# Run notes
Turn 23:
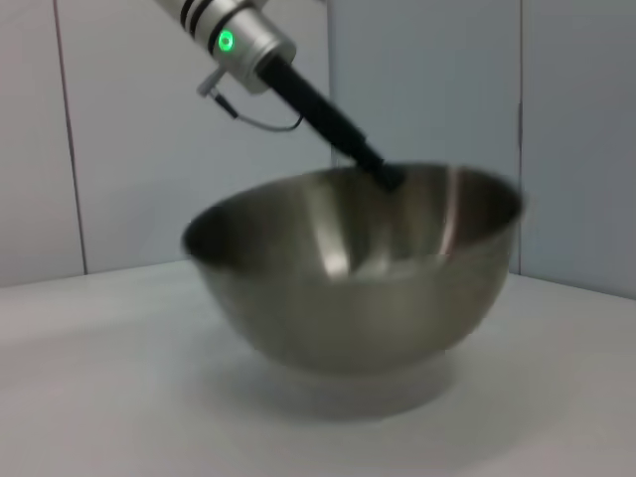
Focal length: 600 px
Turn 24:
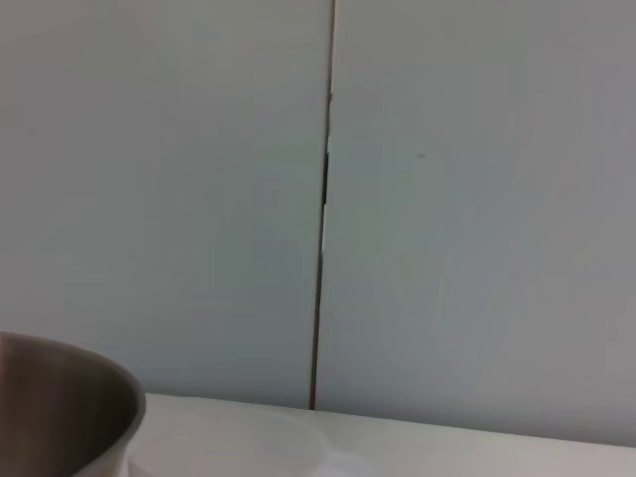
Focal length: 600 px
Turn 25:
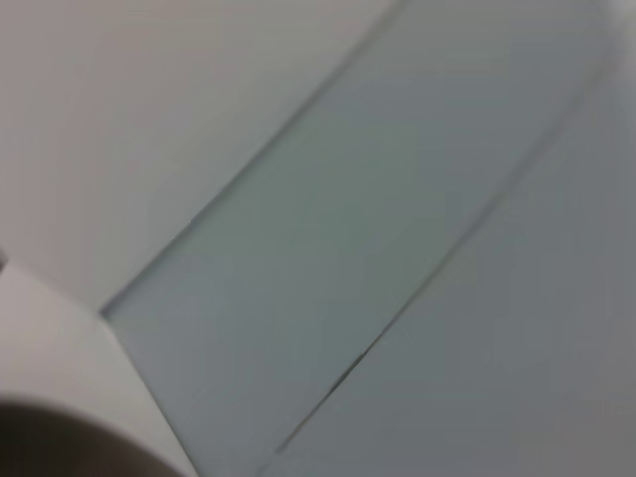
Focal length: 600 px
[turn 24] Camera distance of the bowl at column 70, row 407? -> 10.1 inches, roughly.
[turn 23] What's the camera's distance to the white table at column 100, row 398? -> It's about 16.5 inches away.
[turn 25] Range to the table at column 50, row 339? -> Looks like 23.8 inches.
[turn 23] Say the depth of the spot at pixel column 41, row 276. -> About 30.9 inches from the camera.
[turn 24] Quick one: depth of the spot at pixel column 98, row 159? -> 19.2 inches or so.
